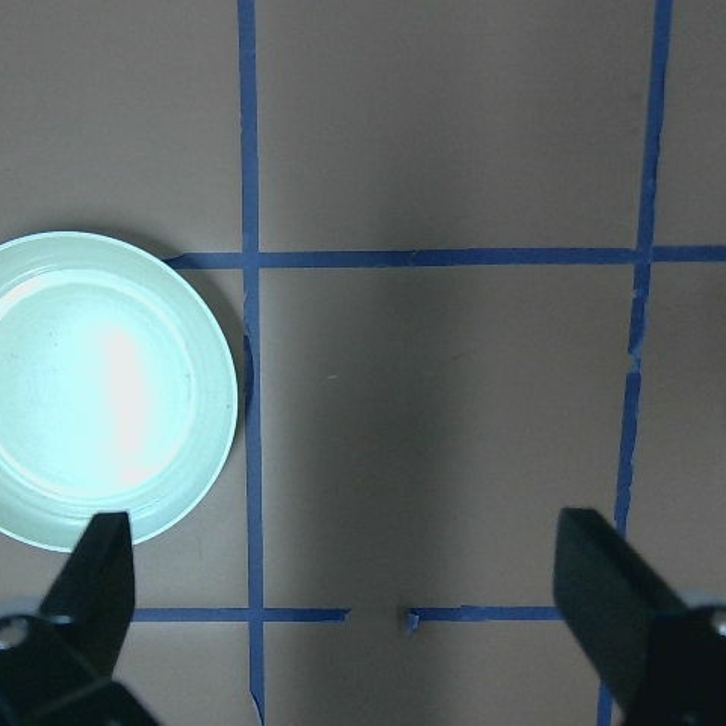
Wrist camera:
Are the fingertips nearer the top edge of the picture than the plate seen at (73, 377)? no
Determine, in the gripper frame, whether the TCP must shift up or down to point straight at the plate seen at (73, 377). down
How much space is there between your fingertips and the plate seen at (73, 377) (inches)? 12.6 inches
